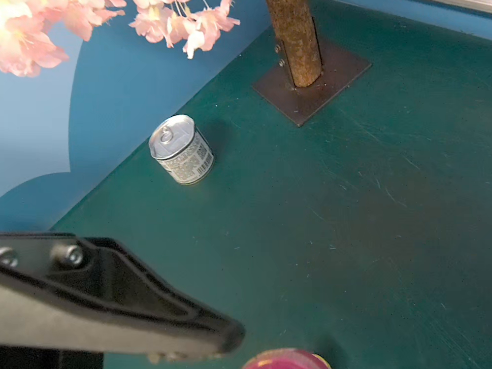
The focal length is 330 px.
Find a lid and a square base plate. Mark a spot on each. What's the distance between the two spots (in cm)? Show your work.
Lid: at (172, 136), depth ≈ 48.2 cm
Square base plate: at (300, 103), depth ≈ 51.1 cm
Offset in the image plane ≈ 19.6 cm
Depth offset = 51.1 - 48.2 = 2.9 cm
Distance = √(offset in the image plane² + depth offset²) = √(19.6² + 2.9²) = 19.8 cm
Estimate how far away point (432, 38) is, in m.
0.491
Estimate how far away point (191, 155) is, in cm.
47.4
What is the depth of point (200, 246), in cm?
44.6
